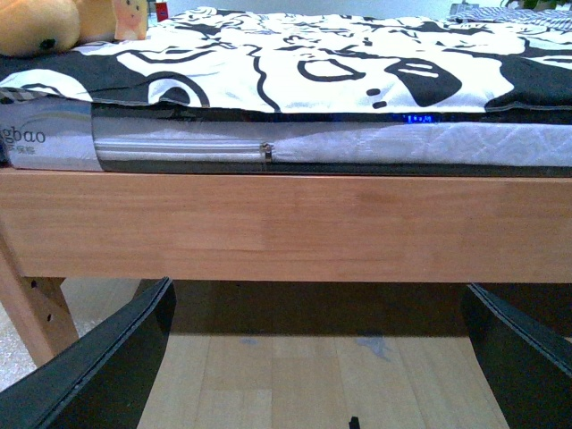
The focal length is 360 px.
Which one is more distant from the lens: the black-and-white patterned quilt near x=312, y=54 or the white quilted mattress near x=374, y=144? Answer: the black-and-white patterned quilt
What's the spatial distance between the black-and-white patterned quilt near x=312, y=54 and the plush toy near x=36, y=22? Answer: 0.318 m
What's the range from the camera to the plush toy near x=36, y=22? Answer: 0.385 m
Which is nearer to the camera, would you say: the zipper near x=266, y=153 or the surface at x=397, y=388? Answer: the zipper near x=266, y=153
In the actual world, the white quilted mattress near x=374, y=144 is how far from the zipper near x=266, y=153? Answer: 0.122 m
